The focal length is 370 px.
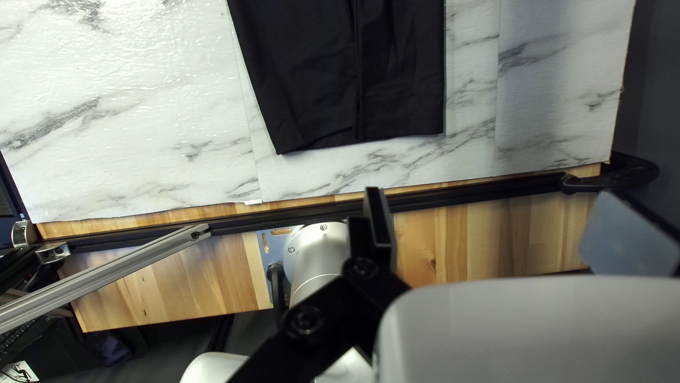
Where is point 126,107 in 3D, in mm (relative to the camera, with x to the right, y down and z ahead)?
(-243, -103, 448)

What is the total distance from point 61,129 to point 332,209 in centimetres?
34.8

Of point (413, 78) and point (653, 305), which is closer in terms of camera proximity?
point (653, 305)

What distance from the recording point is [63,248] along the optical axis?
49.0cm

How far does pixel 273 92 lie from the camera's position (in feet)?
1.431

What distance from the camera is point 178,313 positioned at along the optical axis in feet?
1.841

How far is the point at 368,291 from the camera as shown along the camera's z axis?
98mm

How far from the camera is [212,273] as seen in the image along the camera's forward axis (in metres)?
0.539

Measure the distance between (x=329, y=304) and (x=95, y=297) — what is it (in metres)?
0.576

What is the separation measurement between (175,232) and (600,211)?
45.1 cm

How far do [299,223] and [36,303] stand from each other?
289mm

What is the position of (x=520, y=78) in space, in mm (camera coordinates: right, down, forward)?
(231, -139, 450)

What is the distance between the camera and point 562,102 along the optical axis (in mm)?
463

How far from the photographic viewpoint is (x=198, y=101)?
1.471 ft

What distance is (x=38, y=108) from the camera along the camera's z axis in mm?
445

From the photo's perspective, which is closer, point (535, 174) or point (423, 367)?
point (423, 367)

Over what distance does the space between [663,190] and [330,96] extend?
0.458 metres

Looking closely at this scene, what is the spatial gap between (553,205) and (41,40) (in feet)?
2.196

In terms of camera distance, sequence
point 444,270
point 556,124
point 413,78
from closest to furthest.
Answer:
1. point 413,78
2. point 556,124
3. point 444,270

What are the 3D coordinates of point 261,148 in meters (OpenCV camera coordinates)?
(-0.085, -0.057, 0.471)

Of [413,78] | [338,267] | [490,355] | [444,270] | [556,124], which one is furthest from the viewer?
[444,270]

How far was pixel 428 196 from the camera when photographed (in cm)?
49.6
